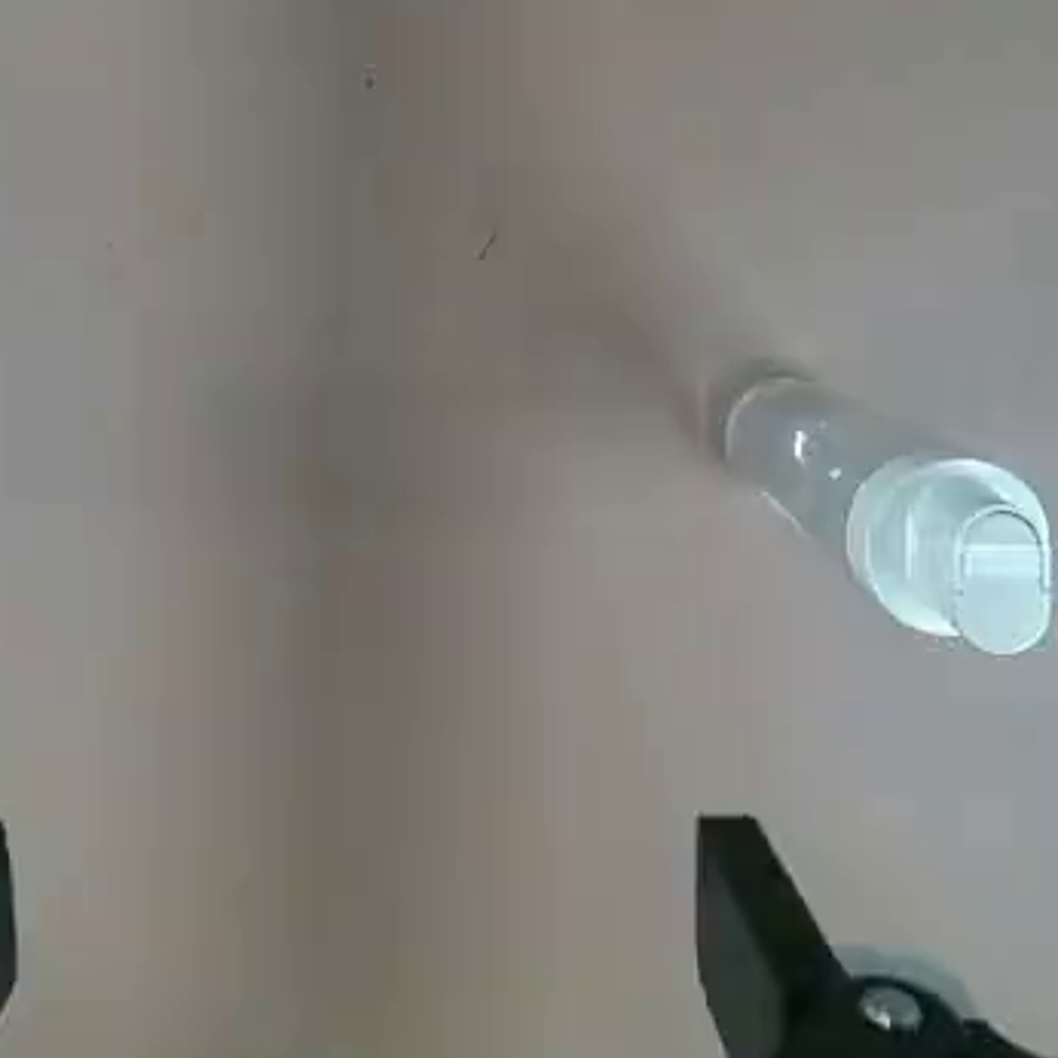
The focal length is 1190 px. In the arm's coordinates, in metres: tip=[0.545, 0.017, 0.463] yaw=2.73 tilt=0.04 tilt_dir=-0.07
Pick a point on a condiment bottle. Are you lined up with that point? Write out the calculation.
Condiment bottle: pixel (912, 512)
Spot straight below the gripper: (452, 402)
Gap right in the picture: about 0.156 m
Gap up in the picture: about -0.009 m
Picture right, in the arm's axes = (cos(yaw), sin(yaw)) = (cos(2.73), sin(2.73)) = (-0.916, 0.400)
Picture up, in the arm's axes = (-sin(yaw), cos(yaw)) = (-0.400, -0.916)
Move = gap right * picture right + gap up * picture up = 0.156 * (-0.916, 0.400) + (-0.009) * (-0.400, -0.916) = (-0.139, 0.071) m
New position = tip + move = (0.545, 0.017) + (-0.139, 0.071) = (0.406, 0.088) m
Length of the move = sqrt((-0.139)^2 + 0.071^2) = 0.156 m
Lined up (within 0.02 m)? 0.156 >= 0.02, so no
